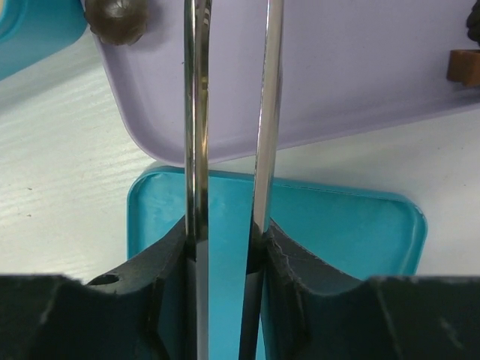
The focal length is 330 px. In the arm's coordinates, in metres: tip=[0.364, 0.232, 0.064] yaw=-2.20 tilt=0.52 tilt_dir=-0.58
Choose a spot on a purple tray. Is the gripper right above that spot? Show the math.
Purple tray: at (369, 46)
Going straight down, the gripper lands at: (229, 179)
Offset right in the image ≈ 0.073 m
Offset up in the image ≈ 0.074 m
Image right, in the arm's axes = (cos(yaw), sin(yaw)) = (cos(-2.20), sin(-2.20)) = (-0.589, -0.808)
Image up, in the arm's axes = (-sin(yaw), cos(yaw)) = (0.808, -0.589)
Move = offset right × image right + offset up × image up = 0.073 × (-0.589, -0.808) + 0.074 × (0.808, -0.589) = (0.017, -0.103) m
New position = tip + move = (0.364, 0.232) + (0.017, -0.103) = (0.381, 0.129) m
Distance to move = √(0.017² + (-0.103)²) = 0.104 m
Lined up (within 0.02 m)? 0.104 ≥ 0.02, so no
